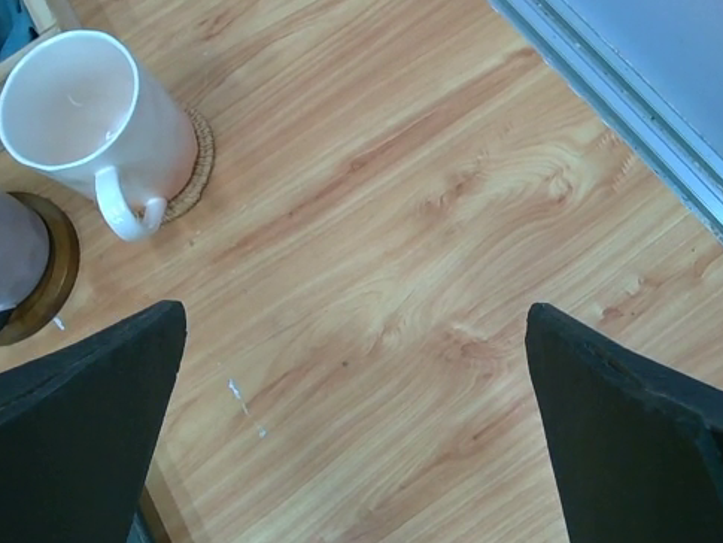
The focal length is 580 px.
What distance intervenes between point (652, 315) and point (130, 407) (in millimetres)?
302

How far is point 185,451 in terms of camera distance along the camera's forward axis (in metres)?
0.362

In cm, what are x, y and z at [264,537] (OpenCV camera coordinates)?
(-5.6, 15.3, 34.2)

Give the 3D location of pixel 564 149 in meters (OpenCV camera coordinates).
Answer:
(0.130, -0.078, 0.365)

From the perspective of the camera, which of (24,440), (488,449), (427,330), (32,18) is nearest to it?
(24,440)

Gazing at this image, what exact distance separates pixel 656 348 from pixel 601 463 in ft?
0.847

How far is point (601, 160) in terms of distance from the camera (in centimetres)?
35.9

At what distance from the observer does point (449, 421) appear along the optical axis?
0.338m

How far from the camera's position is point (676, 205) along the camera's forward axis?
0.344 meters

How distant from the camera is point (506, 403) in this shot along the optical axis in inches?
13.19

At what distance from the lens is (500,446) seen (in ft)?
1.084

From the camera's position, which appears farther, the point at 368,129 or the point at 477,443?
the point at 368,129

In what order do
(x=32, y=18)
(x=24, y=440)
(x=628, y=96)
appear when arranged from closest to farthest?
(x=24, y=440) < (x=628, y=96) < (x=32, y=18)

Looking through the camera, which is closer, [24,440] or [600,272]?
[24,440]

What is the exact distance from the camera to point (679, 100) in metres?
0.369

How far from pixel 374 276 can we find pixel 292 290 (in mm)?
54

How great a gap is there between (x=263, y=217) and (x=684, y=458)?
0.340 meters

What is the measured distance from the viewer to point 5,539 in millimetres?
83

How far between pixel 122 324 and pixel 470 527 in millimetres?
260

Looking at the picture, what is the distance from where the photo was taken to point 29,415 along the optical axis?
86 mm

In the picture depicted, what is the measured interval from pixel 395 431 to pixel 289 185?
6.85 inches

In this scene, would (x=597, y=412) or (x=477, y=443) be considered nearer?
(x=597, y=412)

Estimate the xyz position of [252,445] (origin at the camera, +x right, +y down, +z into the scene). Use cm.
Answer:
(-6.5, 10.4, 35.6)
